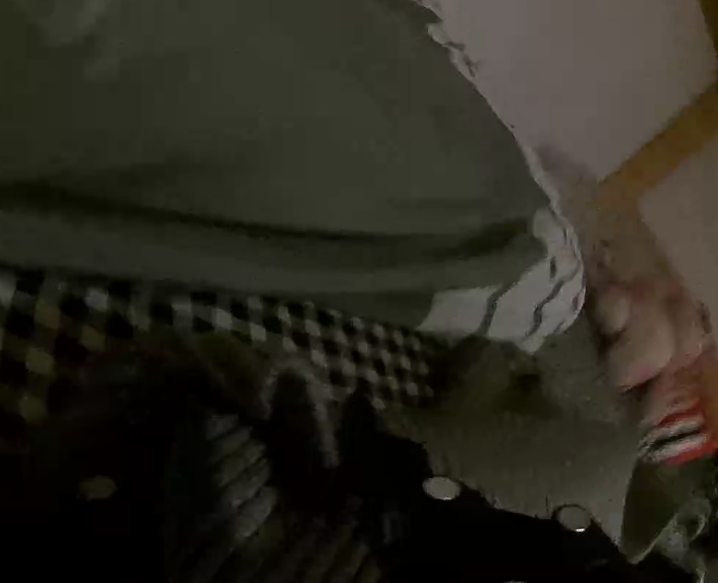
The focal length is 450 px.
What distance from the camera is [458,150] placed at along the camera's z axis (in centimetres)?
21.0

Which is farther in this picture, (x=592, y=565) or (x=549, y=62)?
(x=549, y=62)

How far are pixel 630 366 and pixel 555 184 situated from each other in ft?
1.79

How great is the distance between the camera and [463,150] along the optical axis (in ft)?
0.70

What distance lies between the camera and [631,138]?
1167mm

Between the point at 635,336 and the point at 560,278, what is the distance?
49.0 cm

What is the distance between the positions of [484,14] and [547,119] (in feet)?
1.18

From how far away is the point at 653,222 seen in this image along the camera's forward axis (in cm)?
117.0

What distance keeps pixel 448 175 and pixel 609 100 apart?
1182mm

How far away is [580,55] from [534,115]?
0.22 metres

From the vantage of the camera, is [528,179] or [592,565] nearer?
[592,565]

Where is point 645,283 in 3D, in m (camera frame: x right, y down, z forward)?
(0.564, -0.019, 0.753)

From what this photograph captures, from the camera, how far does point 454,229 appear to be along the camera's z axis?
224 millimetres

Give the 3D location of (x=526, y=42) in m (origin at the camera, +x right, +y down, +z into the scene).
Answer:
(0.422, -0.580, 0.907)

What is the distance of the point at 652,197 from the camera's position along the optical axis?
3.886 ft

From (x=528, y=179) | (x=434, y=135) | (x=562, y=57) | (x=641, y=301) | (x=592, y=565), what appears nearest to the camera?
(x=592, y=565)

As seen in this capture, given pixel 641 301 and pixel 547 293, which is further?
pixel 641 301

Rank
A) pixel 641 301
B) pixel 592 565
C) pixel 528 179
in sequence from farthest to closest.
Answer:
pixel 641 301 → pixel 528 179 → pixel 592 565

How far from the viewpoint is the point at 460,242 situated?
0.23 meters

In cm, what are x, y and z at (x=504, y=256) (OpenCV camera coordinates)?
(8.6, -2.1, 25.8)

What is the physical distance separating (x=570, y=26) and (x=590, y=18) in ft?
0.21

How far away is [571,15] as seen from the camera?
2.790ft

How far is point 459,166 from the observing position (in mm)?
212
